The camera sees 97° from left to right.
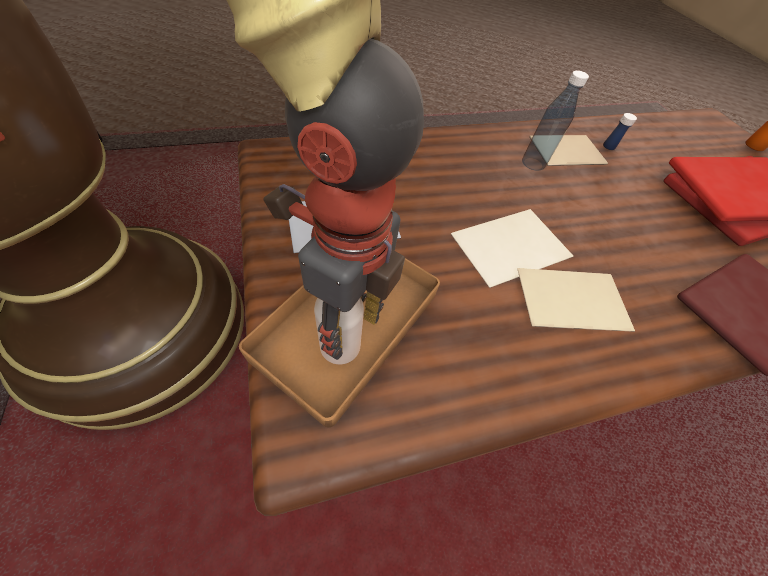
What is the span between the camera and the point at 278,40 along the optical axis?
0.484 ft

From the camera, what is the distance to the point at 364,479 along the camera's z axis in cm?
46.5

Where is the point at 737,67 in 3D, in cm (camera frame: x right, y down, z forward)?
(261.2, -162.9, 250.6)

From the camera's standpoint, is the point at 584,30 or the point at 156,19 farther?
the point at 584,30

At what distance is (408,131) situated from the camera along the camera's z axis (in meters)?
0.185

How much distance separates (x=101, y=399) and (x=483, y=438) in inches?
31.19

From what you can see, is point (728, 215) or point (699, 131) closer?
point (728, 215)

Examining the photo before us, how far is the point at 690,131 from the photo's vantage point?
1061 millimetres

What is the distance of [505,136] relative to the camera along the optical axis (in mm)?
954

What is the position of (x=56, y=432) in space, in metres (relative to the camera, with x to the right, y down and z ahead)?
(-0.790, 0.349, 0.818)

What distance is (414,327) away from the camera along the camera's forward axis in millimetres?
596

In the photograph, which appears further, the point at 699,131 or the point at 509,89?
the point at 509,89

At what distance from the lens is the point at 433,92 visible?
191.0cm

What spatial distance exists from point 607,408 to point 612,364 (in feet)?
0.270

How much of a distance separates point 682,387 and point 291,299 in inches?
26.83

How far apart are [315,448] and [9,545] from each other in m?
0.774

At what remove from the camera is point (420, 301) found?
2.041 feet

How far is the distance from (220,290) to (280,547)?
620 millimetres

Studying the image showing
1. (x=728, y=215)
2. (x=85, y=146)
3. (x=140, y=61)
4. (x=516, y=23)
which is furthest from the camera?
(x=516, y=23)

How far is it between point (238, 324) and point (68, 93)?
630 mm

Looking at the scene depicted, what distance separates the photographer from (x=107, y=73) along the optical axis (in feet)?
5.659

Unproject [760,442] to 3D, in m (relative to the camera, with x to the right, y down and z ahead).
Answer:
(1.062, 0.436, 0.957)

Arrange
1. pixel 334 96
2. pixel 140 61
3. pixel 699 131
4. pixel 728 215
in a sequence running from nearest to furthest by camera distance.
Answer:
pixel 334 96 < pixel 728 215 < pixel 699 131 < pixel 140 61
